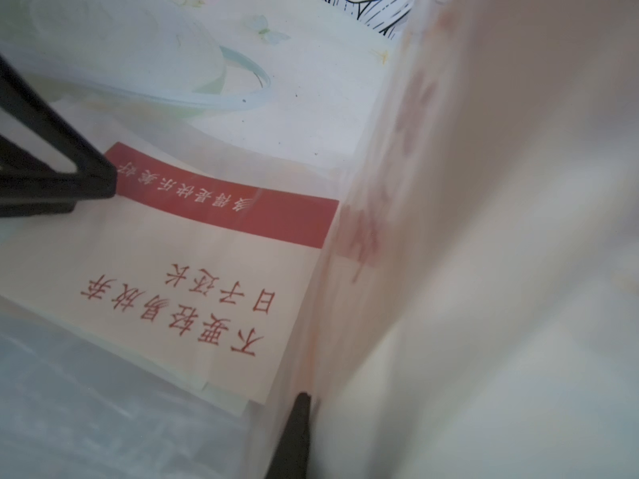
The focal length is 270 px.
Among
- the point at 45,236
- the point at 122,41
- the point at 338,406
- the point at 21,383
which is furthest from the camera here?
the point at 122,41

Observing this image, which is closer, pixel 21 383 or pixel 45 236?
pixel 21 383

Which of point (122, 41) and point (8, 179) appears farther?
point (122, 41)

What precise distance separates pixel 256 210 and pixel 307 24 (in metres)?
0.250

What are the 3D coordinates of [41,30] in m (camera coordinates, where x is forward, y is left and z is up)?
(0.186, 0.185, 0.129)

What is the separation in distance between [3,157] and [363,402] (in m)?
0.149

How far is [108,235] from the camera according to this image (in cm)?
13.6

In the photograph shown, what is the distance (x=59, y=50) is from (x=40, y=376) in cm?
19.2

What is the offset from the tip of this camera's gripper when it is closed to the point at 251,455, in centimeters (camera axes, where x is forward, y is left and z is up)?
(2.6, 3.2, -3.8)

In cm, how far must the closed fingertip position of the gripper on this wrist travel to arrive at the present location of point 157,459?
7.7

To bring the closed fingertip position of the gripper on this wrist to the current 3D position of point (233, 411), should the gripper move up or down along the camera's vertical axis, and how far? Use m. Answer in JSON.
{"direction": "down", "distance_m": 0.021}

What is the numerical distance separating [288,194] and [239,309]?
8.1 cm

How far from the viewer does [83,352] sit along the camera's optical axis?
0.117 meters

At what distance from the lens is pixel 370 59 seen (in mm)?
319

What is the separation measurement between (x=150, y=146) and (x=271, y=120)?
9.0 cm

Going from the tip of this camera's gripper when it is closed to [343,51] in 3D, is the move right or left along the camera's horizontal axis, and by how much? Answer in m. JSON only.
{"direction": "right", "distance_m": 0.025}

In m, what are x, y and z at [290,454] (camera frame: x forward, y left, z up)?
(0.065, 0.007, -0.050)

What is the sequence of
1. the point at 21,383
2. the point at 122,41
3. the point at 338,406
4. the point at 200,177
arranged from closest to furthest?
the point at 338,406, the point at 21,383, the point at 200,177, the point at 122,41

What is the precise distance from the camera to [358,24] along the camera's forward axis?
1.153 ft

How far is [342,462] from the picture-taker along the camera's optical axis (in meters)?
0.066

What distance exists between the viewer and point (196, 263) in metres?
0.137

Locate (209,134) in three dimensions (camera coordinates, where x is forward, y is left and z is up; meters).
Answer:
(0.190, 0.077, 0.068)

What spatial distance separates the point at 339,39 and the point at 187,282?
31.0 cm

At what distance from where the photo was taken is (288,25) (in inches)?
11.57

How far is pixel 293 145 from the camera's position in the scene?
0.699ft

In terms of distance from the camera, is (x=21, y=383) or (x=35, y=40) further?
(x=35, y=40)

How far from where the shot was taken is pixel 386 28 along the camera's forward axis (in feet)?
1.191
